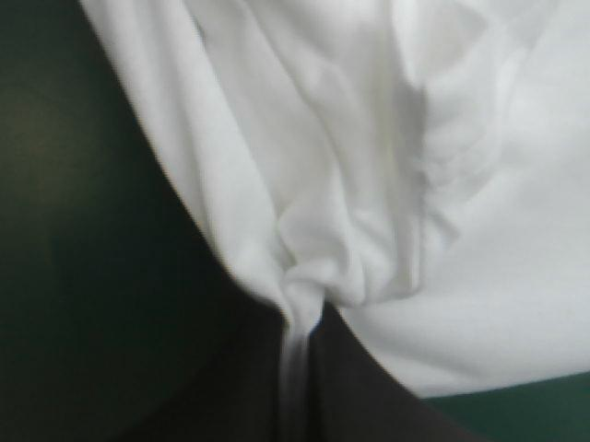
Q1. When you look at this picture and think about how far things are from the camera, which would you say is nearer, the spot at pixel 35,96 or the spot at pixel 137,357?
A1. the spot at pixel 35,96

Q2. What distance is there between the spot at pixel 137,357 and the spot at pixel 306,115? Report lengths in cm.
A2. 7.6 cm

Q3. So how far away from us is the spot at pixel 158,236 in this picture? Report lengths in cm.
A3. 10.9 cm

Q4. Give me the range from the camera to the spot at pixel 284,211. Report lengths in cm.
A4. 11.0 cm

